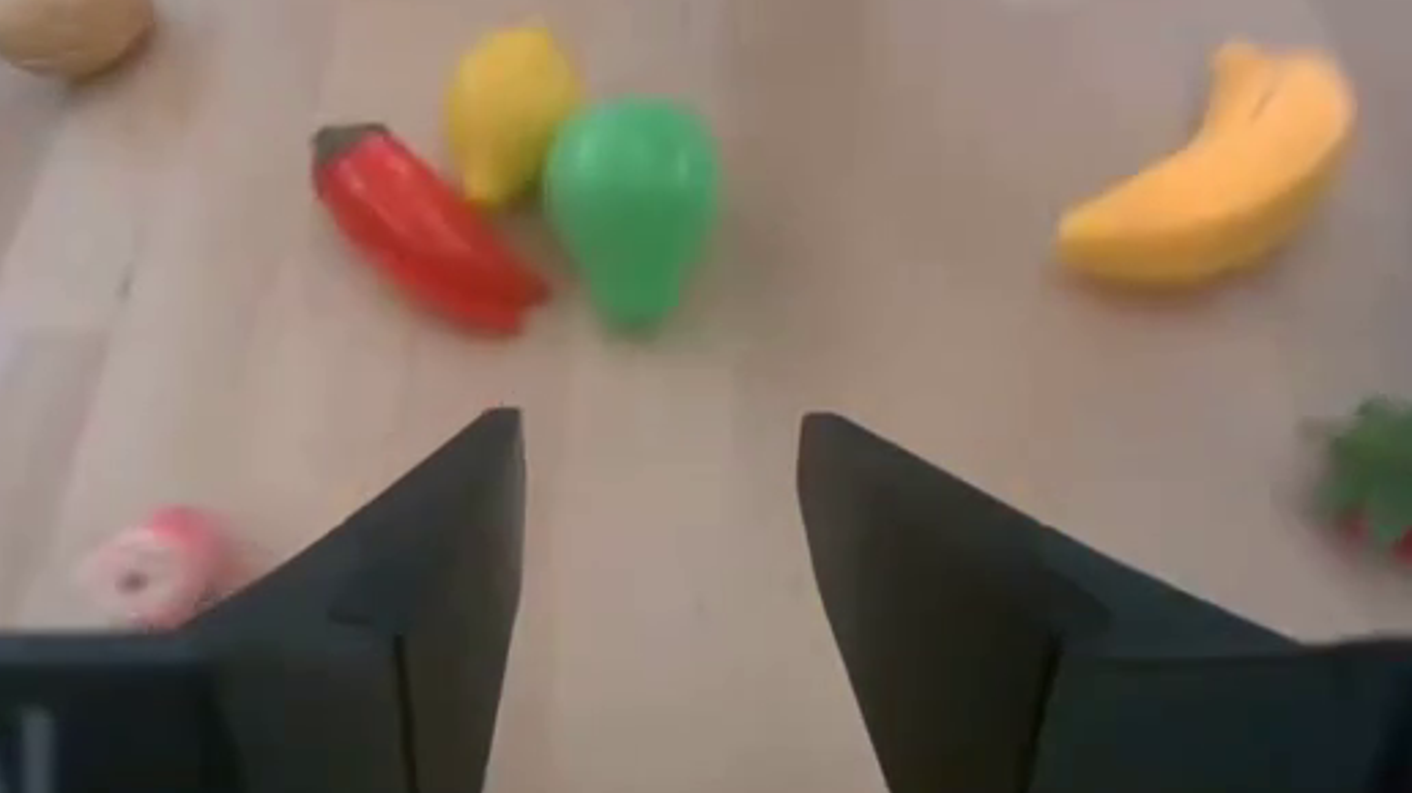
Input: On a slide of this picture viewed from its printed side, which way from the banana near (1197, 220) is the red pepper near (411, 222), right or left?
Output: Left.
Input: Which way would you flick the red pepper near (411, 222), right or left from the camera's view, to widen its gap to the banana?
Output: Left.
